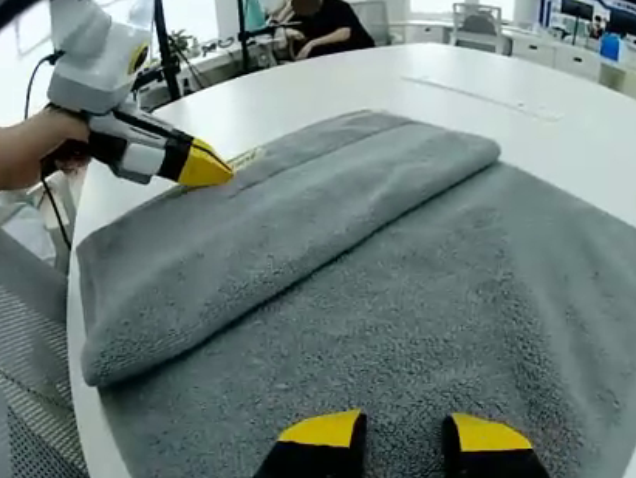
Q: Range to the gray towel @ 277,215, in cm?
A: Around 22 cm.
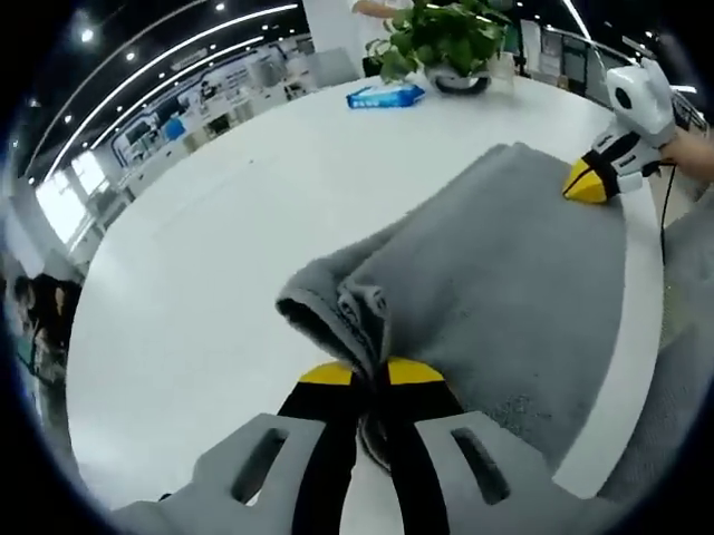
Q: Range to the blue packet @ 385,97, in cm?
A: Around 44 cm.
